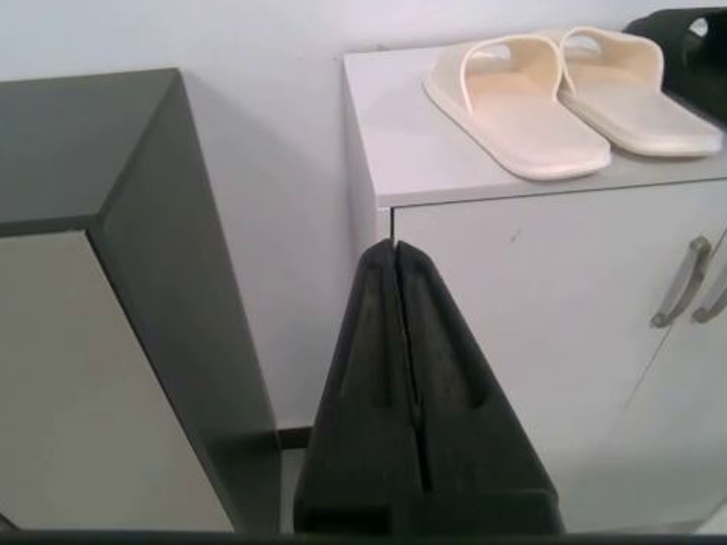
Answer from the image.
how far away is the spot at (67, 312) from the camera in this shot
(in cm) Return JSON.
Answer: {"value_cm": 32.2}
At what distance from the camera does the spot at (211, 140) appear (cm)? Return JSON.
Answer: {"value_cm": 50.5}
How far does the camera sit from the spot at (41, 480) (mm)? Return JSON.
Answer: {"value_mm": 454}
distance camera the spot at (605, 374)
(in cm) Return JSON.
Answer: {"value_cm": 43.1}
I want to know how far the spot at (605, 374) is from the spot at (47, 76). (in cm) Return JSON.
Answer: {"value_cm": 56.9}
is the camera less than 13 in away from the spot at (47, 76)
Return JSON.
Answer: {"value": false}
